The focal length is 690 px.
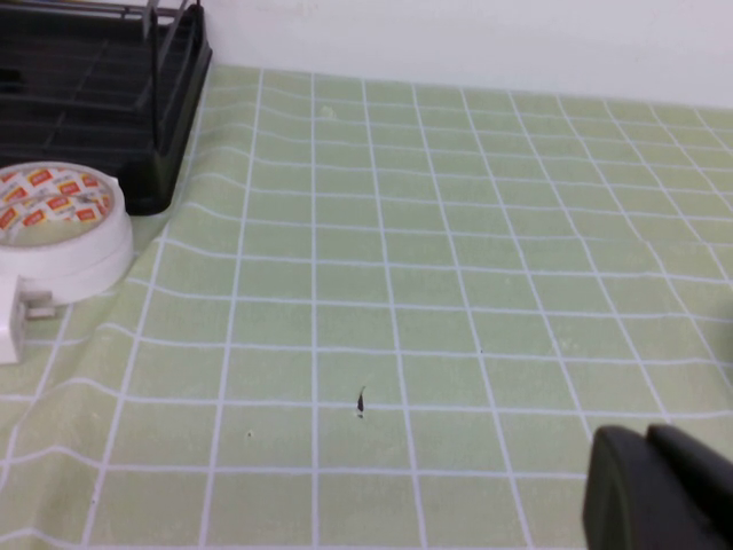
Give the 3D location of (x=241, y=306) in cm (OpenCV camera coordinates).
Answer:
(-7.4, 1.0, 41.8)

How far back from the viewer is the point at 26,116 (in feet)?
1.650

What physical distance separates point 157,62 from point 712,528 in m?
0.443

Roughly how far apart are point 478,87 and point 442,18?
0.257 ft

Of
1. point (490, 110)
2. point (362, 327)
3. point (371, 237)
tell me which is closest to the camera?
point (362, 327)

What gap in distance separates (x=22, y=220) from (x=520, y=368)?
0.323 metres

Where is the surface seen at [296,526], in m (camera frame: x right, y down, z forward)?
(-0.031, 0.107, 0.314)

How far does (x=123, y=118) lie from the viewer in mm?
513

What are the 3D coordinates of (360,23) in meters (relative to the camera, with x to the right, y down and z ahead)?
(-0.004, -0.257, 0.674)

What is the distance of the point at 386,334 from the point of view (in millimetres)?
418

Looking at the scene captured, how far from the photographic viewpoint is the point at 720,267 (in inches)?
20.53

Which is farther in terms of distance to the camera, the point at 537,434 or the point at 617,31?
the point at 617,31

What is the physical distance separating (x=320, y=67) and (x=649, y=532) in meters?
0.669

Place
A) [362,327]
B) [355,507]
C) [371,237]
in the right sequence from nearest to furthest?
[355,507]
[362,327]
[371,237]

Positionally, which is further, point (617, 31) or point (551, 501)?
point (617, 31)

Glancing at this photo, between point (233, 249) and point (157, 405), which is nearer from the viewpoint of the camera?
point (157, 405)

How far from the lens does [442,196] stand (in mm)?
544

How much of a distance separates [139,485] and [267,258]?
0.590ft

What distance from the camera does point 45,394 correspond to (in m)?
0.349

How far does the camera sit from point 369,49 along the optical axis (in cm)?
69.0

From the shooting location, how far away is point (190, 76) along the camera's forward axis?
23.42 inches

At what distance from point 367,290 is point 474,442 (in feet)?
0.416

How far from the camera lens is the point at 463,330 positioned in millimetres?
429
